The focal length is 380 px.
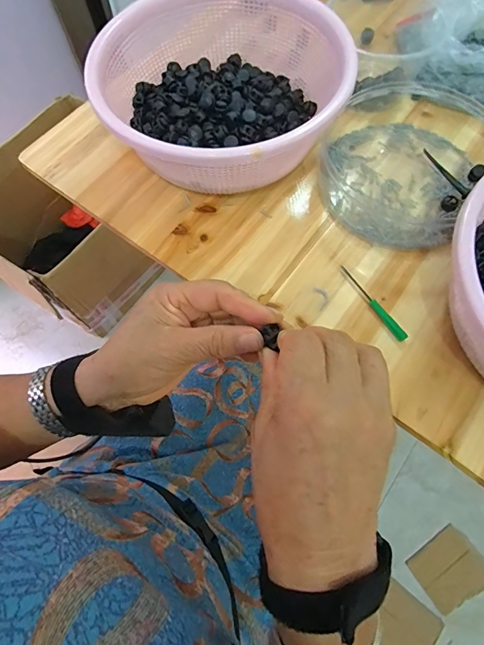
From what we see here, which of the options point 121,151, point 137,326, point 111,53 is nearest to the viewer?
point 137,326

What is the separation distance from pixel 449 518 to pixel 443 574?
0.138 meters

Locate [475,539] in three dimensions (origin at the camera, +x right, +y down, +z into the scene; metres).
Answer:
(0.628, 0.583, 1.014)

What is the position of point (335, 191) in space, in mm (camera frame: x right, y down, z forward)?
(111, -157, 450)

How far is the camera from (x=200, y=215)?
447mm

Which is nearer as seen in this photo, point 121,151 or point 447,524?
point 121,151

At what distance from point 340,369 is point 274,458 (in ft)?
0.176

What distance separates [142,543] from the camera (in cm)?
28.6

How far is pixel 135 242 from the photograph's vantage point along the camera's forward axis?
43.2 centimetres

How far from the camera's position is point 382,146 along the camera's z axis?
0.476 metres

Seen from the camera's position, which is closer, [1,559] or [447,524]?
[1,559]

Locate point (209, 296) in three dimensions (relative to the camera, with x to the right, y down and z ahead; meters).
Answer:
(-0.021, -0.017, 0.251)

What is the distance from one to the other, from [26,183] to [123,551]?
1.200 m

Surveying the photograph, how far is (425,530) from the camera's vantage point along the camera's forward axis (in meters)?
1.017

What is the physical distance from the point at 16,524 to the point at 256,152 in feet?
1.094

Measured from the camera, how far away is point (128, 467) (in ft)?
1.519

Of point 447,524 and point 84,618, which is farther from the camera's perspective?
point 447,524

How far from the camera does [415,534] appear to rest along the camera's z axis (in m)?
1.009

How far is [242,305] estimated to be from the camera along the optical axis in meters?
0.246

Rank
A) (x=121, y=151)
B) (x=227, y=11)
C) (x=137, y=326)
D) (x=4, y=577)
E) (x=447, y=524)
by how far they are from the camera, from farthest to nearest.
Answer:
(x=447, y=524) > (x=227, y=11) > (x=121, y=151) > (x=137, y=326) > (x=4, y=577)

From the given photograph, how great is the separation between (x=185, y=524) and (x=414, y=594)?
2.940ft

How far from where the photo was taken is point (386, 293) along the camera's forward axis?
15.71 inches

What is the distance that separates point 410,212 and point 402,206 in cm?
1.1
